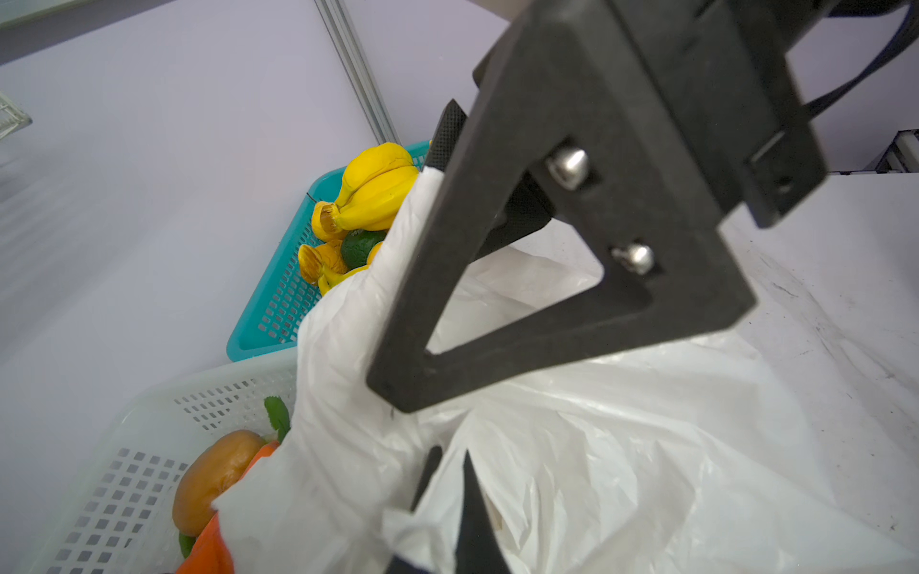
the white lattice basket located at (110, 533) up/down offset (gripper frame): Down 22.7 cm.
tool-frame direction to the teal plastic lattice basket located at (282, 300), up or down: Down.
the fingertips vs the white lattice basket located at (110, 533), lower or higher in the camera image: Higher.
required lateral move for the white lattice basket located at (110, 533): Left.
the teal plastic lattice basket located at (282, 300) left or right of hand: Left.
